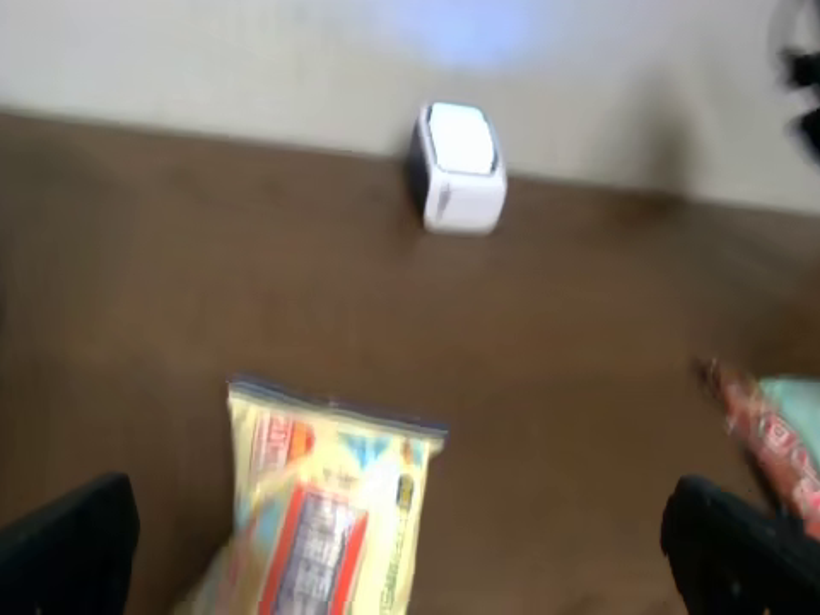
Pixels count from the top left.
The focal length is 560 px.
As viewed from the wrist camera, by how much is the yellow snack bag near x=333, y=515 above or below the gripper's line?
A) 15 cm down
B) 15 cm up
A
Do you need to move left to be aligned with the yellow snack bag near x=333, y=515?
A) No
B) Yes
B
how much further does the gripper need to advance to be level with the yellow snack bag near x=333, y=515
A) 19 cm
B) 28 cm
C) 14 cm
C
